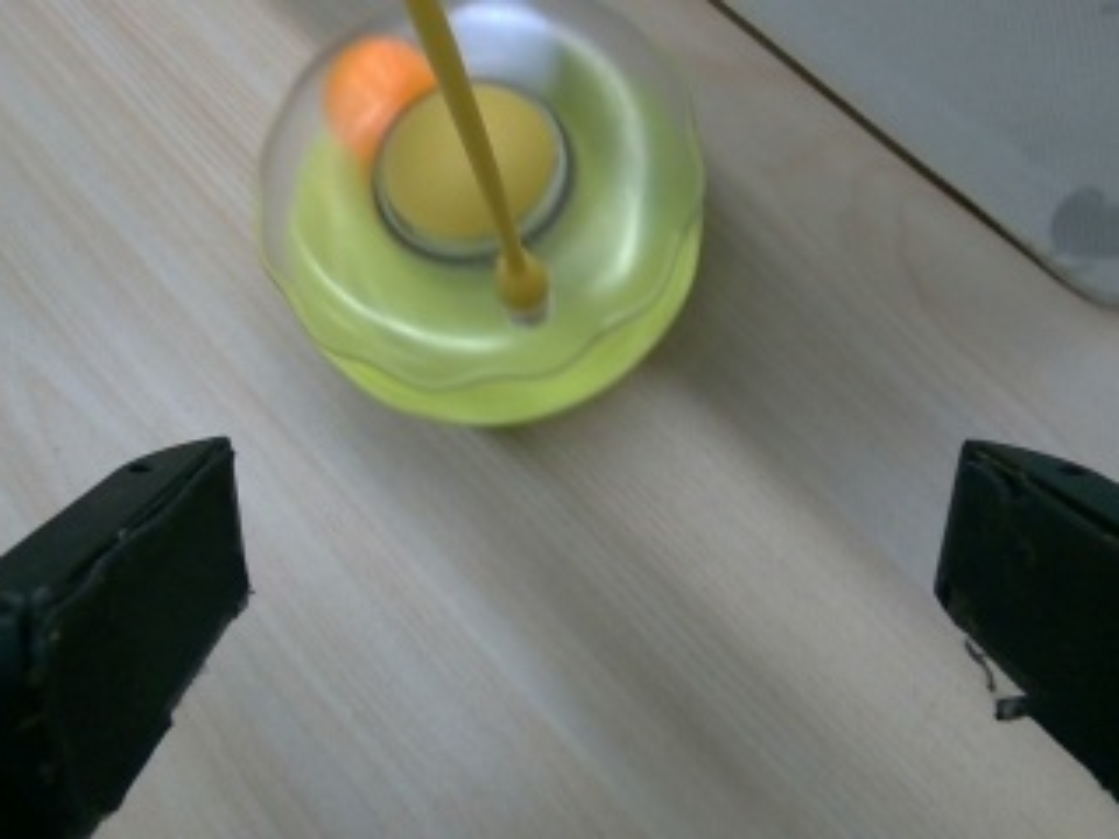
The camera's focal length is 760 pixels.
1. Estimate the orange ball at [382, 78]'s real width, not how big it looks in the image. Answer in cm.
2.1 cm.
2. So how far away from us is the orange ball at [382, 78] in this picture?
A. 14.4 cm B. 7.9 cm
A
